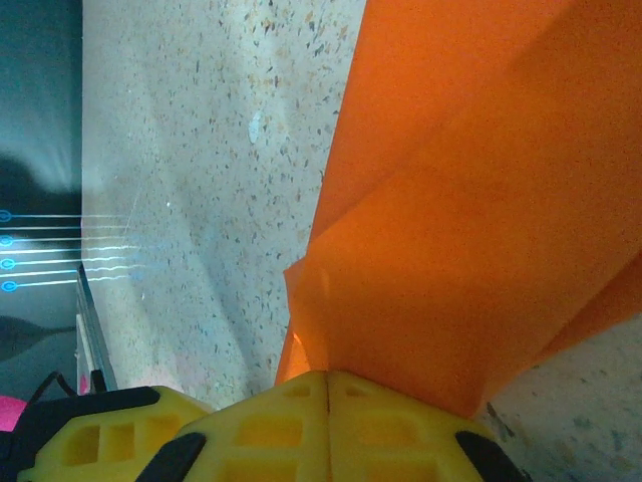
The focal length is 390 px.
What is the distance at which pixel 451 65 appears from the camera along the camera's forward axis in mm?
66

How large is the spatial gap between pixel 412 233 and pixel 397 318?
17 mm

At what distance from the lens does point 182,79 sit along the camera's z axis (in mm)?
191

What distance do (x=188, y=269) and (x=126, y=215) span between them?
14.5 centimetres

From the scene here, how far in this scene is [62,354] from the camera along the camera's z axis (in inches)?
25.92

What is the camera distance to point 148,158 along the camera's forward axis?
0.804 feet

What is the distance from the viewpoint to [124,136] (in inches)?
11.82

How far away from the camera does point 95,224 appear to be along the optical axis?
0.438 meters

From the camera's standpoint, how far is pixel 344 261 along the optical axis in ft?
0.292

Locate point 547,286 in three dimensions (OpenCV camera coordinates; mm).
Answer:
(33, 6, 58)

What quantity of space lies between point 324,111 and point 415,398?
7.3 centimetres

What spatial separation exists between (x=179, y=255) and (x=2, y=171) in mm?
466

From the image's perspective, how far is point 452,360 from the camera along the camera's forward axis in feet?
0.231

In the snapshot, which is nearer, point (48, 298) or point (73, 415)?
point (73, 415)

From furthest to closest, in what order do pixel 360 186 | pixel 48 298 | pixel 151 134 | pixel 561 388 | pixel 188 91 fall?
pixel 48 298 → pixel 151 134 → pixel 188 91 → pixel 360 186 → pixel 561 388

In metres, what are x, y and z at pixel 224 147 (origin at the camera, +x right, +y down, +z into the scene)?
(-0.039, -0.039, 0.155)

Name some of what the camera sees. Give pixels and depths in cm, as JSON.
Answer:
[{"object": "orange paper", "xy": [471, 261], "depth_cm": 6.5}]

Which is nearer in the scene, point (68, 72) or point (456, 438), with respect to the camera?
point (456, 438)
